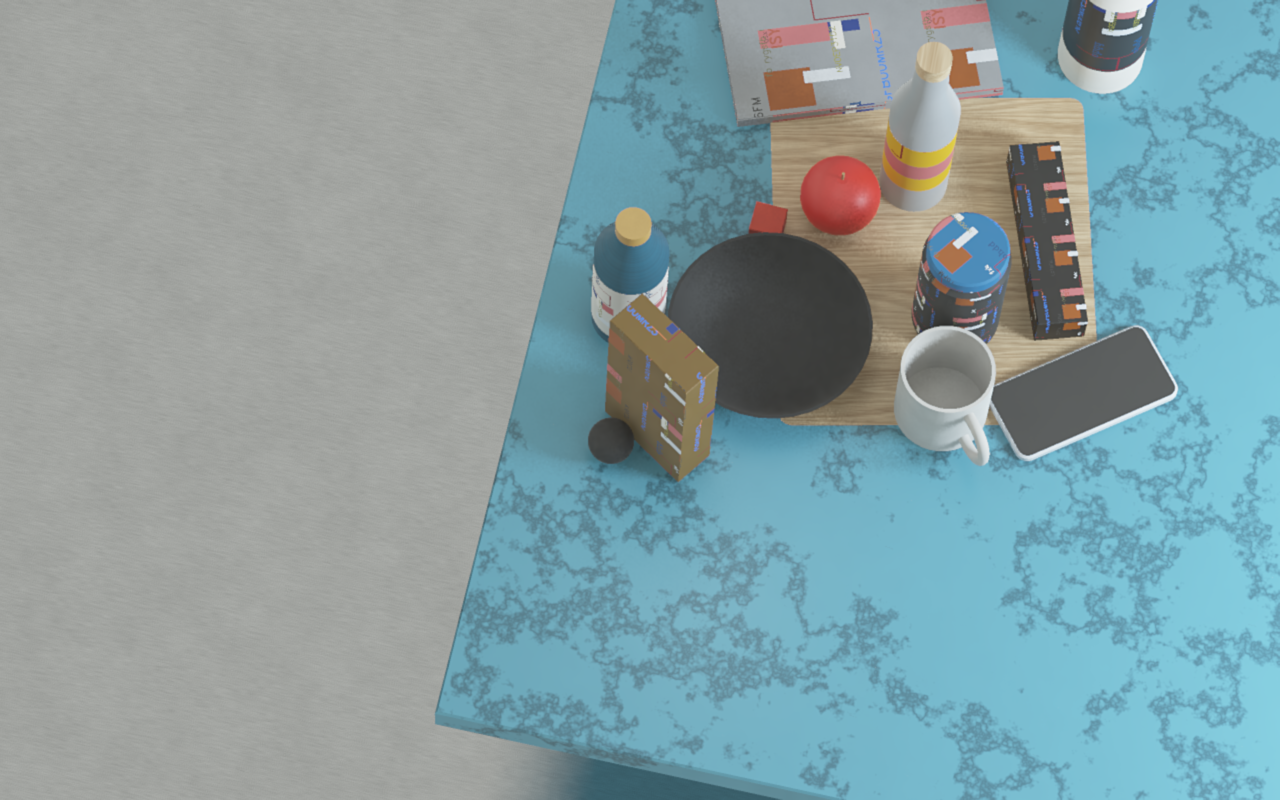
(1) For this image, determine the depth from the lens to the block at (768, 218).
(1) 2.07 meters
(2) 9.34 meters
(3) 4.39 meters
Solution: 3
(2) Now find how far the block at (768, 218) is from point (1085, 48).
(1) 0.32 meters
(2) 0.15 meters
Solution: 1
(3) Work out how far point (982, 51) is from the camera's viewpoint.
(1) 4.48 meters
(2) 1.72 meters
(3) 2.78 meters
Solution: 1
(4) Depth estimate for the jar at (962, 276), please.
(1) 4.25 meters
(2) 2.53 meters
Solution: 1
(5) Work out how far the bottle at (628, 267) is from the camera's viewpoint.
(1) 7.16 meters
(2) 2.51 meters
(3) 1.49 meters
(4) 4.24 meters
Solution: 4
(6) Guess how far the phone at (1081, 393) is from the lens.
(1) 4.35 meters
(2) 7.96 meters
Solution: 1
